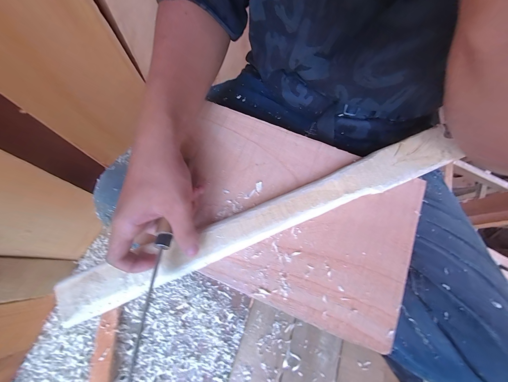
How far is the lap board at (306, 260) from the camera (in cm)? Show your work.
Edges: (192, 163), (412, 243)
Actual span ~ 27.7 cm
Apparent span = sqrt((412 - 192)**2 + (243 - 163)**2) = 234 px
Focal length ~ 220 px
Depth = focal length * actual span / apparent span = 220 * 27.7 / 234 = 26.0 cm
